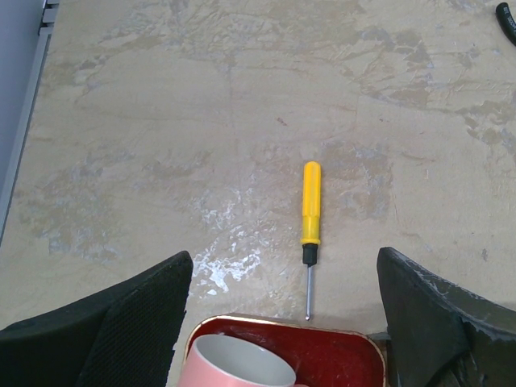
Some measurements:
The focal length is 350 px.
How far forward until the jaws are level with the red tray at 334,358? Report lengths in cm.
1.6 cm

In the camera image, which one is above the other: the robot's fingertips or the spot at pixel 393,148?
the spot at pixel 393,148

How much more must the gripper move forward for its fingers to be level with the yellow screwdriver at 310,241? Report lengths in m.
0.101 m

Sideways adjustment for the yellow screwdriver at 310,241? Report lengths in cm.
1.3 cm to the right

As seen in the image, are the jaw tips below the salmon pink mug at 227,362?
nope

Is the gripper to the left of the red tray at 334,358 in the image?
yep

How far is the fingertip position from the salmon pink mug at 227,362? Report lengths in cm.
14.5 cm

